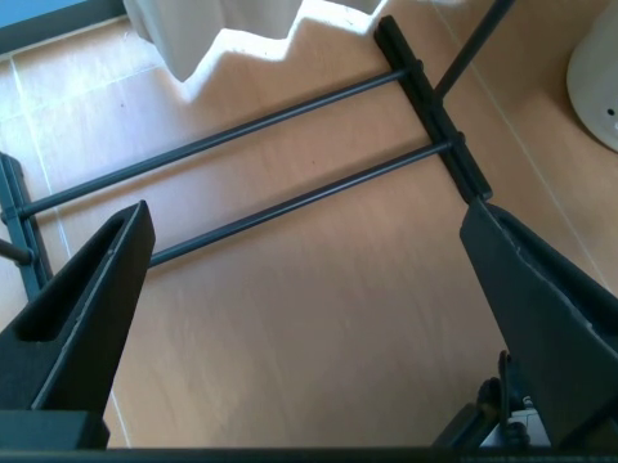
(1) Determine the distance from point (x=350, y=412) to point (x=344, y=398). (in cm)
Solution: about 2.3cm
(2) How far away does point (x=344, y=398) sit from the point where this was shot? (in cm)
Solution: about 65.8cm
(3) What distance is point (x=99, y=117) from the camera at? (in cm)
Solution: about 73.6cm
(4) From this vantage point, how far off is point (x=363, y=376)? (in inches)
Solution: about 26.4in
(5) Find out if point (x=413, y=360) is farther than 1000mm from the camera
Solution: no
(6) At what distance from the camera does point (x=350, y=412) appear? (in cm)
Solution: about 65.4cm
